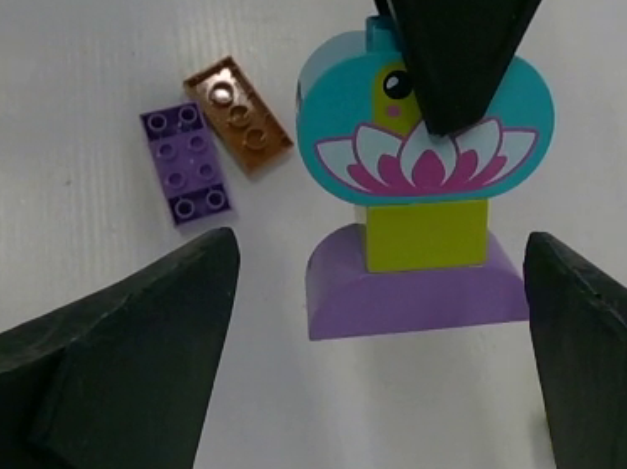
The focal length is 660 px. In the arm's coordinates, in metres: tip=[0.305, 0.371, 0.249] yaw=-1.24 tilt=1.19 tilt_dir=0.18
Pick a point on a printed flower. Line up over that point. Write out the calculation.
Printed flower: pixel (375, 162)
Going straight down, the gripper lands at: (345, 260)
Error right in the image: about 0.000 m
Error up in the image: about 0.020 m
Image right, in the arm's axes = (cos(yaw), sin(yaw)) = (cos(-1.24), sin(-1.24)) = (0.325, -0.946)
Image up, in the arm's axes = (-sin(yaw), cos(yaw)) = (0.946, 0.325)
Move = error right * image right + error up * image up = 0.000 * (0.325, -0.946) + 0.020 * (0.946, 0.325) = (0.019, 0.007) m
Goal = tip + move = (0.305, 0.371) + (0.019, 0.007) = (0.324, 0.378) m
Length of the move = sqrt(0.019^2 + 0.007^2) = 0.02025 m
Lined up before the move (within 0.02 m)? 0.02025 >= 0.02, so no
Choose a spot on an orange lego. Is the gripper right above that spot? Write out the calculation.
Orange lego: pixel (241, 116)
Going straight down, the gripper lands at: (345, 260)
Error right in the image: about -0.012 m
Error up in the image: about 0.104 m
Image right, in the arm's axes = (cos(yaw), sin(yaw)) = (cos(-1.24), sin(-1.24)) = (0.325, -0.946)
Image up, in the arm's axes = (-sin(yaw), cos(yaw)) = (0.946, 0.325)
Move = error right * image right + error up * image up = -0.012 * (0.325, -0.946) + 0.104 * (0.946, 0.325) = (0.094, 0.045) m
Goal = tip + move = (0.305, 0.371) + (0.094, 0.045) = (0.399, 0.416) m
Length of the move = sqrt(0.094^2 + 0.045^2) = 0.104 m
Lined up (within 0.02 m)? 0.104 >= 0.02, so no
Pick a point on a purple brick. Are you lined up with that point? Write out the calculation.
Purple brick: pixel (177, 131)
Going straight down, the gripper lands at: (345, 260)
Error right in the image: about -0.045 m
Error up in the image: about 0.088 m
Image right, in the arm's axes = (cos(yaw), sin(yaw)) = (cos(-1.24), sin(-1.24)) = (0.325, -0.946)
Image up, in the arm's axes = (-sin(yaw), cos(yaw)) = (0.946, 0.325)
Move = error right * image right + error up * image up = -0.045 * (0.325, -0.946) + 0.088 * (0.946, 0.325) = (0.069, 0.071) m
Goal = tip + move = (0.305, 0.371) + (0.069, 0.071) = (0.374, 0.442) m
Length of the move = sqrt(0.069^2 + 0.071^2) = 0.099 m
Lined up (within 0.02 m)? 0.099 >= 0.02, so no
